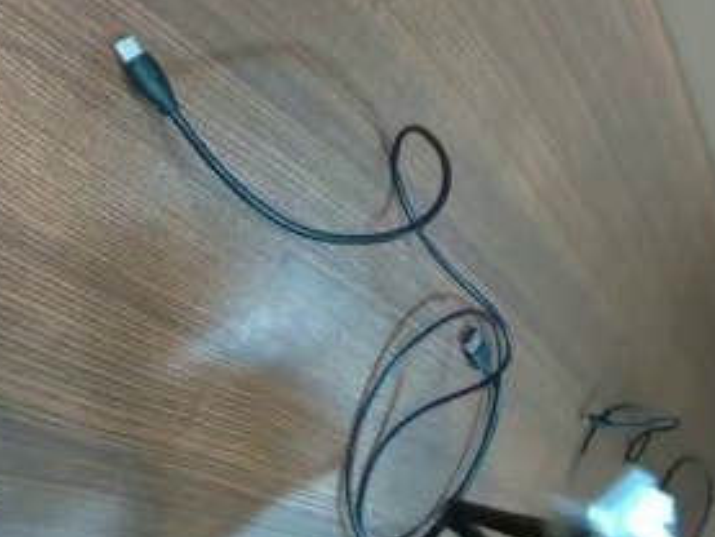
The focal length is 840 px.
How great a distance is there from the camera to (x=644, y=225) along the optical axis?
64.3 centimetres

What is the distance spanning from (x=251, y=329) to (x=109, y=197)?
0.313ft

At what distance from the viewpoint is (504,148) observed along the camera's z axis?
1.509 feet

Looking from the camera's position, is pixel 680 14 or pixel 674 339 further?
pixel 674 339

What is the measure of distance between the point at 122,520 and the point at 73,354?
0.260 ft

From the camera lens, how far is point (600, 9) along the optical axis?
0.495 meters

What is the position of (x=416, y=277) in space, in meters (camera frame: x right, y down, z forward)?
(0.030, 0.004, 0.433)

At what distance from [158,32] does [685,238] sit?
1.864 feet

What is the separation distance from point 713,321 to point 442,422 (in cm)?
47.6

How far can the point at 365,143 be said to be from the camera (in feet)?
1.222

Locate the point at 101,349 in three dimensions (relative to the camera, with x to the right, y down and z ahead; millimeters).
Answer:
(-91, 29, 297)

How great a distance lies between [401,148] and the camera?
0.392m

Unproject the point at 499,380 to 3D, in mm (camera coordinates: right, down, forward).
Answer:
(89, 70, 534)

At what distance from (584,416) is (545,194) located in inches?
9.00

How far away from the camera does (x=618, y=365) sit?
68.5 cm

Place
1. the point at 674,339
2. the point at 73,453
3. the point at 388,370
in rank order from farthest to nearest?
1. the point at 674,339
2. the point at 388,370
3. the point at 73,453

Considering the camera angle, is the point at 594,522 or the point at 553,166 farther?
the point at 553,166

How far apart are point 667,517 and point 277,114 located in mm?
217

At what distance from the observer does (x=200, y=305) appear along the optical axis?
0.325 metres

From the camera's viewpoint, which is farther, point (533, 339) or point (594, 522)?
point (533, 339)

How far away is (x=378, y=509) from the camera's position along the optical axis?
47.0 cm

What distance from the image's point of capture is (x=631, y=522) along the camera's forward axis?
312mm

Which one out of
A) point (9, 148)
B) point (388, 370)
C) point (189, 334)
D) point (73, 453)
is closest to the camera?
point (9, 148)
